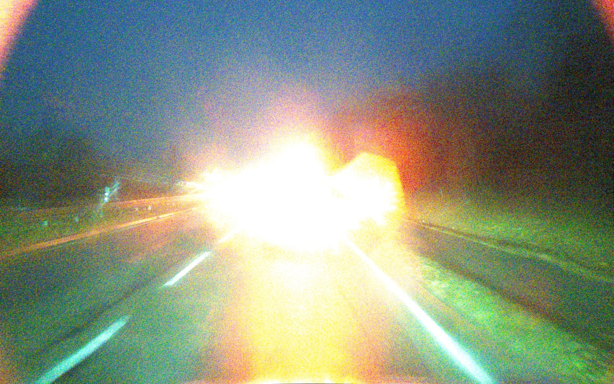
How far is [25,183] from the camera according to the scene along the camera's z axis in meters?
35.0

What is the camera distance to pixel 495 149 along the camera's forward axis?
71.1 ft

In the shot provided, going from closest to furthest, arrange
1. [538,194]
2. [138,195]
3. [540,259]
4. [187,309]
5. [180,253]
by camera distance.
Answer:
[187,309], [540,259], [180,253], [538,194], [138,195]

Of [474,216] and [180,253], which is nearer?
[180,253]

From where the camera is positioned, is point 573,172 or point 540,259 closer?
point 540,259

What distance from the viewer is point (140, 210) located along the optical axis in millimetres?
23321

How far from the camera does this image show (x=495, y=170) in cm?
2269

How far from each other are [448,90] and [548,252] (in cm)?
1602

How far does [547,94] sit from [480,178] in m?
4.47

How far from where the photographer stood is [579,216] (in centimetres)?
1415

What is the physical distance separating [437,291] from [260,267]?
3.79m

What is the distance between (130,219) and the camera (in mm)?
18963

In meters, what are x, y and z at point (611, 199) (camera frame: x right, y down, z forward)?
(7.93, 0.26, 13.68)

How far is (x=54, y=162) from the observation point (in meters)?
47.8

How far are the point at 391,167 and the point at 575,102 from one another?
26.8 metres

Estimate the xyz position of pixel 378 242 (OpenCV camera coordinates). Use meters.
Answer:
(1.75, 1.33, 13.58)

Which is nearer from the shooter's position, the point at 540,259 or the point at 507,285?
the point at 507,285

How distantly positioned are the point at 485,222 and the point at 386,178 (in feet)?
98.5

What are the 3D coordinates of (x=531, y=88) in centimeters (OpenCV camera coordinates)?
(882, -385, 2074)

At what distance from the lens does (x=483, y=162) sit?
22916 mm

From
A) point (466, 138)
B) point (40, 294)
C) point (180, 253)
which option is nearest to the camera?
point (40, 294)

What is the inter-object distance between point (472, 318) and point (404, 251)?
5707 millimetres

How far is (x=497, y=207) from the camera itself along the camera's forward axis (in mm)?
20213
